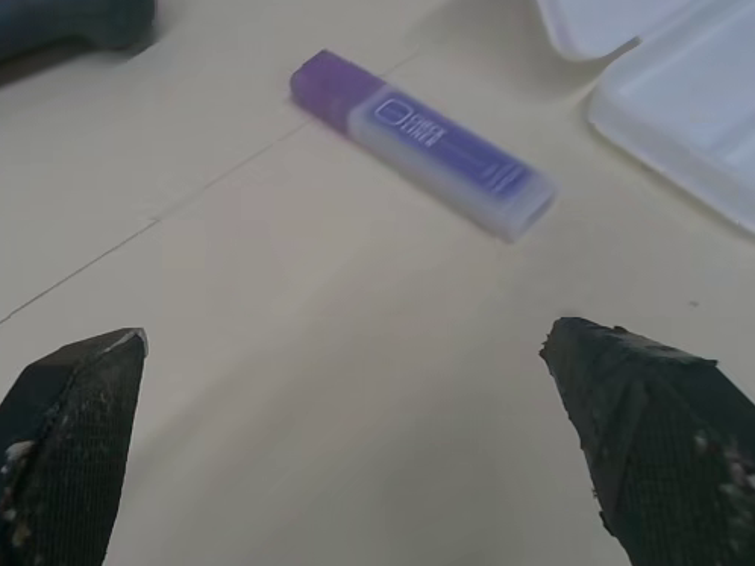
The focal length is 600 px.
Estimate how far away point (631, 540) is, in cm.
7.8
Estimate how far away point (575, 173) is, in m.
0.215
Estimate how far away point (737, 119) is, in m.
0.214
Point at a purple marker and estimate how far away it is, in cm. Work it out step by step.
Position in the image: (423, 146)
Opposite edges: (400, 173), (437, 113)
Size in pixels = √((437 - 400)² + (173 - 113)²) = 70 px
Real size ≈ 2.6 cm
Distance = focal length × real size / size in pixels = 600 × 2.6 / 70 = 22.3 cm
